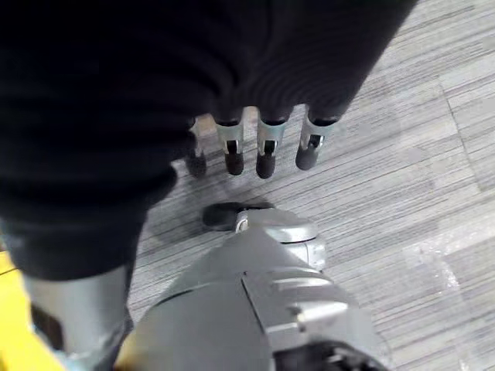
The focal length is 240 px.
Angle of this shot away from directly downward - 2°
